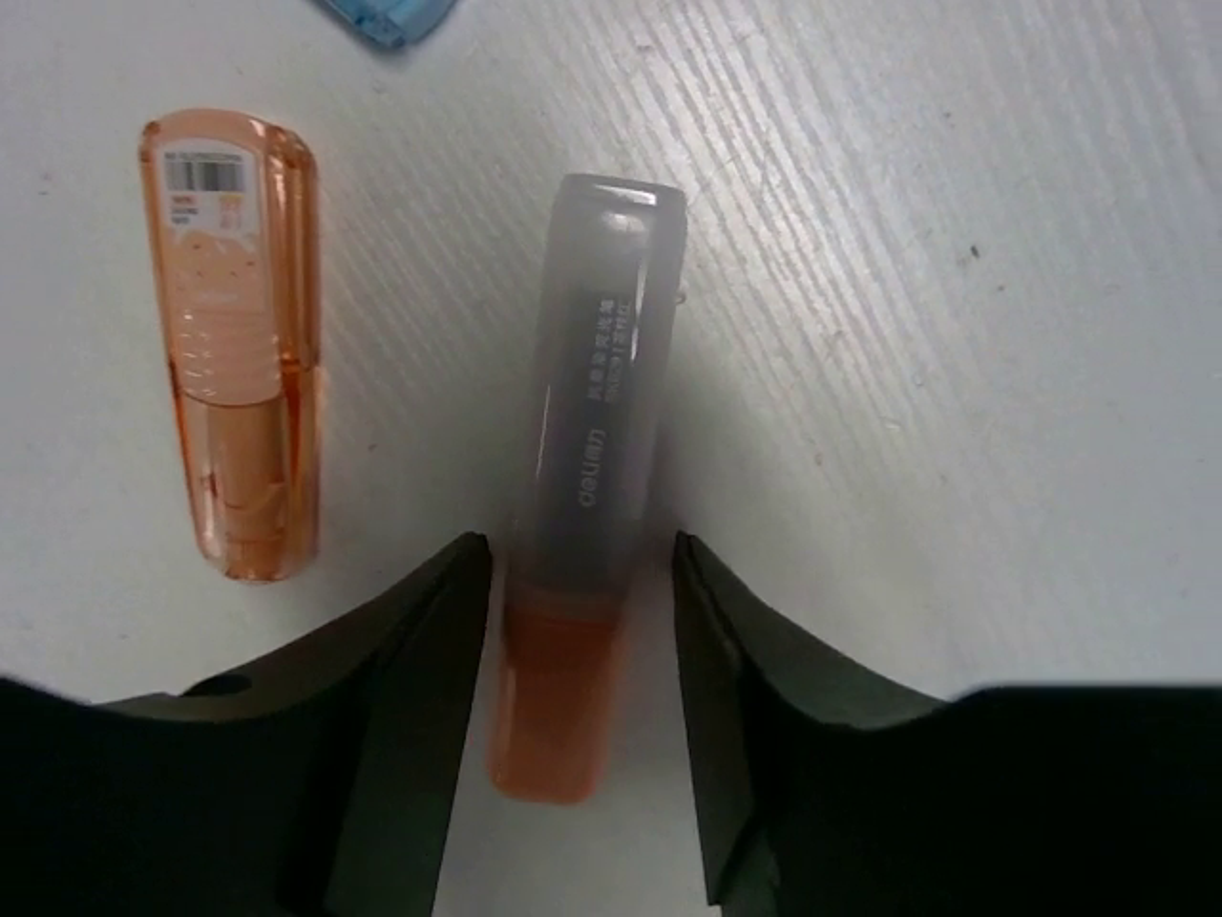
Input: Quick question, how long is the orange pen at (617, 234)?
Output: roughly 12.1 cm
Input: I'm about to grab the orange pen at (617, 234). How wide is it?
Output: roughly 2.3 cm
